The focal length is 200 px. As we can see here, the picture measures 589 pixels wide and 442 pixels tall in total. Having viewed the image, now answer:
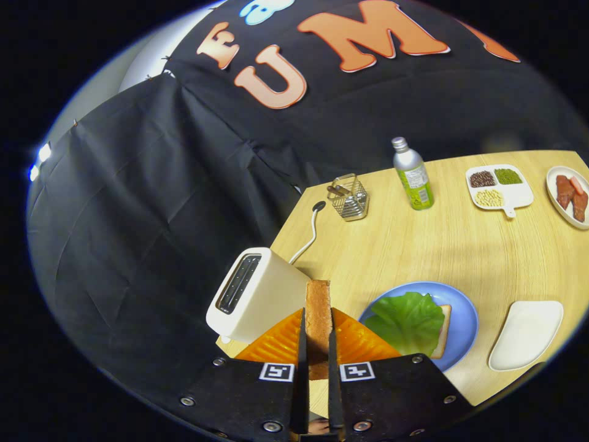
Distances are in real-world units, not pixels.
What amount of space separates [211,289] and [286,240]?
52.2 cm

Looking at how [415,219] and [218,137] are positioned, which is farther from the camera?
[218,137]

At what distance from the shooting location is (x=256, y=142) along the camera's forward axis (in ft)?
3.394

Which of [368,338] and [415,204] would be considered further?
[415,204]

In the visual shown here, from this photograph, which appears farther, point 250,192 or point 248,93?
point 250,192

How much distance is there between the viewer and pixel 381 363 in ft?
0.189

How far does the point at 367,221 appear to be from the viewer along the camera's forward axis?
0.508 meters

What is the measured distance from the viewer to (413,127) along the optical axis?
0.501 metres

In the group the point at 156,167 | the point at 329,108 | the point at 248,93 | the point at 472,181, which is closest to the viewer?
the point at 472,181

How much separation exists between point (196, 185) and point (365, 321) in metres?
0.990

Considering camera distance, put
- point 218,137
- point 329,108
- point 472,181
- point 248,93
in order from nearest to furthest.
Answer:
point 472,181
point 329,108
point 248,93
point 218,137

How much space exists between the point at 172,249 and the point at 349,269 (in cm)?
80.7

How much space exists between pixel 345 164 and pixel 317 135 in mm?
199

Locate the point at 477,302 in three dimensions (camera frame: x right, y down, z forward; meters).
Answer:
(0.283, 0.146, 0.191)

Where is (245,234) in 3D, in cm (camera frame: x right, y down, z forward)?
(-27.0, 8.4, 107.2)

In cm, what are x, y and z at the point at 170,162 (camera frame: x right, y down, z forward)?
(-65.9, -34.9, 86.8)

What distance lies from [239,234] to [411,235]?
866 mm

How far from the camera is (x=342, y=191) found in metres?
0.464

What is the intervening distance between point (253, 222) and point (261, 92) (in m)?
0.787

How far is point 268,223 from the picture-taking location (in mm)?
1157

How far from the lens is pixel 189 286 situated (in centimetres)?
82.2

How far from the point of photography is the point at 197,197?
93.6 centimetres

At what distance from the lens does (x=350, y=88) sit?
50.7 centimetres
